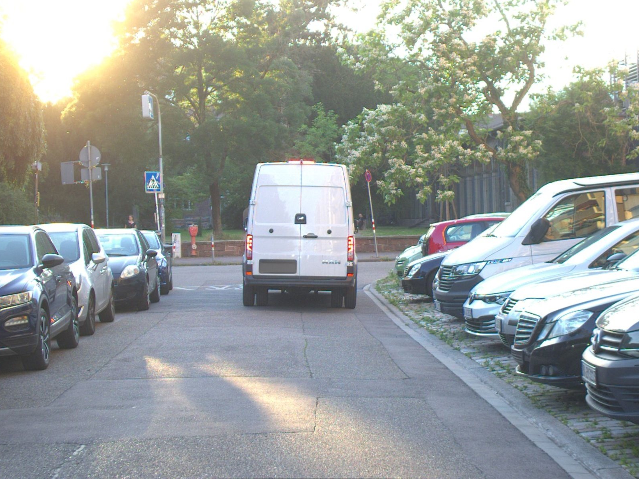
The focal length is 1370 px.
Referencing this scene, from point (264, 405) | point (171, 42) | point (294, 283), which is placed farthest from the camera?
point (171, 42)

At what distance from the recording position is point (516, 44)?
48604 millimetres

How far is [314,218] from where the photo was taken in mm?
23400

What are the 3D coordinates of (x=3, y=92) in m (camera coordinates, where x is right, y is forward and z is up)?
(-7.49, 32.35, 3.47)

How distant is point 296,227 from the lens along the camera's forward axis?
23.4 meters

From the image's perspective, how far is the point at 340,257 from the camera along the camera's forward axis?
77.0 feet

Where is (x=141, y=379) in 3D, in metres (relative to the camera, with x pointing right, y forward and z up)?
(-1.72, 13.21, -1.34)

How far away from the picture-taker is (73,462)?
8.64 meters

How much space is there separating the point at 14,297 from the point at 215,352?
8.99 feet

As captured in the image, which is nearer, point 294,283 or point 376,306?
point 294,283

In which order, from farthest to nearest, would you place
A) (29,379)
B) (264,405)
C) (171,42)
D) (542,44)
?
(171,42)
(542,44)
(29,379)
(264,405)

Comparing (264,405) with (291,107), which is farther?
(291,107)

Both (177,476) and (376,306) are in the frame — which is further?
(376,306)

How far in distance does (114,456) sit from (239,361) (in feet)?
19.3

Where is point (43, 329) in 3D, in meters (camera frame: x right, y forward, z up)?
(-2.85, 14.14, -0.93)

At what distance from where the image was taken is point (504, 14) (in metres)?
49.8

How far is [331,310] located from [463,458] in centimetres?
1493

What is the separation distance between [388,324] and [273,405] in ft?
31.7

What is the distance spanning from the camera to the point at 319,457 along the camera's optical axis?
8.72 metres

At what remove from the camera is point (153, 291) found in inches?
948

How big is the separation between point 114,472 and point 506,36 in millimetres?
42299

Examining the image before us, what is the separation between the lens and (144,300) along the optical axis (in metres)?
24.2

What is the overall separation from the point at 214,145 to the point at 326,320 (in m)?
47.1
